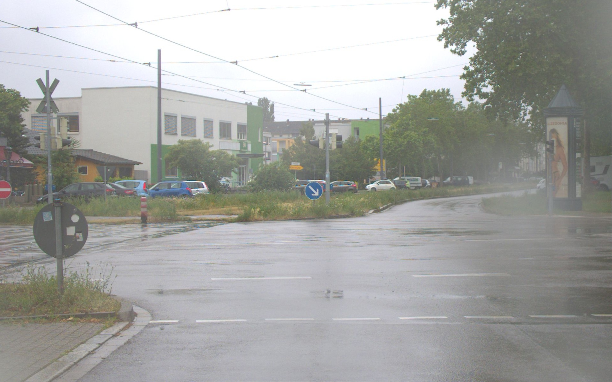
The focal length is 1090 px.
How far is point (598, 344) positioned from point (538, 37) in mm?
40798

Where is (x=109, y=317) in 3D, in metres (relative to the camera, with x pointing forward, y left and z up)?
(10.79, 1.92, -1.28)

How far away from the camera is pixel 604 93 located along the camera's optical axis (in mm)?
54871

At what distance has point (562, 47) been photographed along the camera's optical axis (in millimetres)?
54007

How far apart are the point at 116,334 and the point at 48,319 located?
2.59 ft

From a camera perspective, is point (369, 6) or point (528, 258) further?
point (369, 6)

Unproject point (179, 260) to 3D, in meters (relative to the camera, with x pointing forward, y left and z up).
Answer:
(18.75, 2.14, -1.25)

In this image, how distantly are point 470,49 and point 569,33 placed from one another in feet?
21.6

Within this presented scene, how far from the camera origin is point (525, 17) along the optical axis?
4906cm

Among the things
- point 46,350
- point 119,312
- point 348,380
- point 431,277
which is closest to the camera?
point 348,380

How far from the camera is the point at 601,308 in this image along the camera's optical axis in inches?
489

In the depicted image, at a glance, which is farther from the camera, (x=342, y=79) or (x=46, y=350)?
(x=342, y=79)

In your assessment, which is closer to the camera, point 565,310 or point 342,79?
point 565,310

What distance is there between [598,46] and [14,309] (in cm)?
4115

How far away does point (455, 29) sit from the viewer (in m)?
55.3

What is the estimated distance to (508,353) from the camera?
9258 mm

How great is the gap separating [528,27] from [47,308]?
41.4 metres

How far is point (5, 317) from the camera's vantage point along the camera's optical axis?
10858 mm

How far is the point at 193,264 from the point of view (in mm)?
18118

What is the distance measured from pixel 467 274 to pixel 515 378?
8301 mm

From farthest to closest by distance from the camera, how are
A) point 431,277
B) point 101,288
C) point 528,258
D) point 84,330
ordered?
point 528,258, point 431,277, point 101,288, point 84,330

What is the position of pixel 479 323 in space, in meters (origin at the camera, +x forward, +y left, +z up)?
(10.91, -1.75, -1.35)

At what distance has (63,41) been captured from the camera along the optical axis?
9.28 meters
